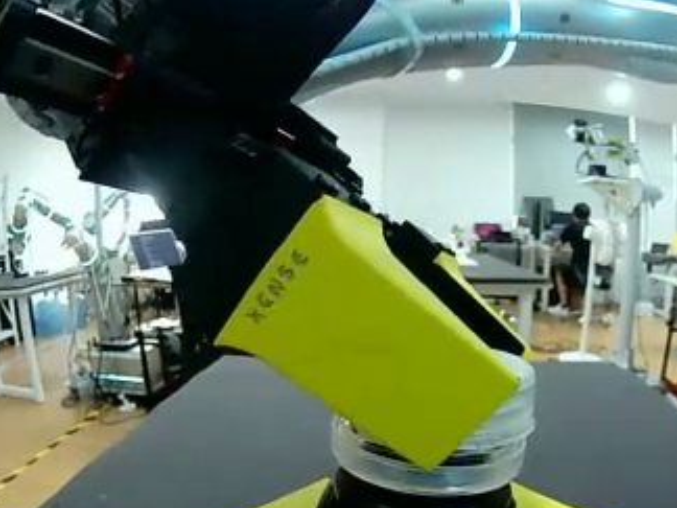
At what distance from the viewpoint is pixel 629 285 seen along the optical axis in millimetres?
2025

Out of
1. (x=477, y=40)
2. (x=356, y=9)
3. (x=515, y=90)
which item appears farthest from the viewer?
(x=515, y=90)

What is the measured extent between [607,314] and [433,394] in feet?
14.962

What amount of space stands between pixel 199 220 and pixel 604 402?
1.816ft

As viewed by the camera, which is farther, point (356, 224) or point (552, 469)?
point (552, 469)

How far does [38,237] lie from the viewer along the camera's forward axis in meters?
4.127

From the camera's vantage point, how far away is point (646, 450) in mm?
331

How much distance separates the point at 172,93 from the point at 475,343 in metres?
0.083

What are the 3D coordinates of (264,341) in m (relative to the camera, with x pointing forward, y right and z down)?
(0.072, -0.012, 0.014)

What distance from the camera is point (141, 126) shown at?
9.2 cm

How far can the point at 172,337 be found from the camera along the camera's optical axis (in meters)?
2.481

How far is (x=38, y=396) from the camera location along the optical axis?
2.379m

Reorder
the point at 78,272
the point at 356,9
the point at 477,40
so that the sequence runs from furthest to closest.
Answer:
the point at 78,272, the point at 477,40, the point at 356,9

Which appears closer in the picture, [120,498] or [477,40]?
[120,498]

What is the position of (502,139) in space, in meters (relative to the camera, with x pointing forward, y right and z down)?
(4.820, 1.862, -1.391)

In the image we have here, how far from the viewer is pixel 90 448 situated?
1.823 m

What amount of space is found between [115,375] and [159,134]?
2.698 m

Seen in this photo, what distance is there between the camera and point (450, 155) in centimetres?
495.4

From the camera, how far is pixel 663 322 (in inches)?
135.44

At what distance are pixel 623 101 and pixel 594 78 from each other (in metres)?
0.706

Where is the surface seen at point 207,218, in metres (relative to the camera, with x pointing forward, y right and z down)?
(0.079, -0.024, -0.007)

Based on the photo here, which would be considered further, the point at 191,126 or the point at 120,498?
the point at 120,498

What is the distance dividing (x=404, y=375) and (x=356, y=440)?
0.86 inches
